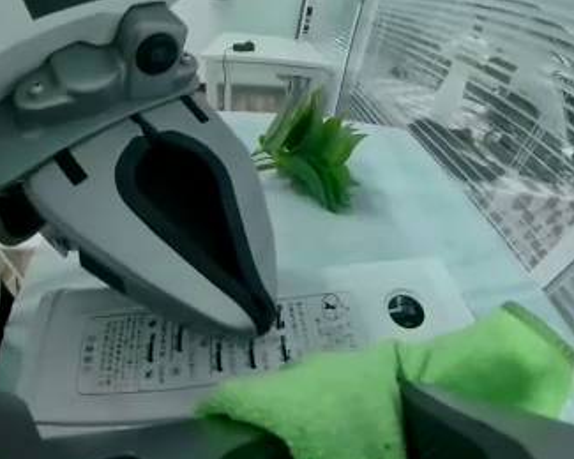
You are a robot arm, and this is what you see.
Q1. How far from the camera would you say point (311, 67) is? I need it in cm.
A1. About 122.1 cm.

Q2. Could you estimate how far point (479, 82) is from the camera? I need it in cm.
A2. Around 37.8 cm.

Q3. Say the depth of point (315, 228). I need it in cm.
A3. Depth: 30.8 cm.

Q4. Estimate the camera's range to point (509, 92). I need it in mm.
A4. I'd say 310 mm.

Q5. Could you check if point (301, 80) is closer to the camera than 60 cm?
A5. No.

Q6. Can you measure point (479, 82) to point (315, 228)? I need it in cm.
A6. Best guess: 42.3 cm.

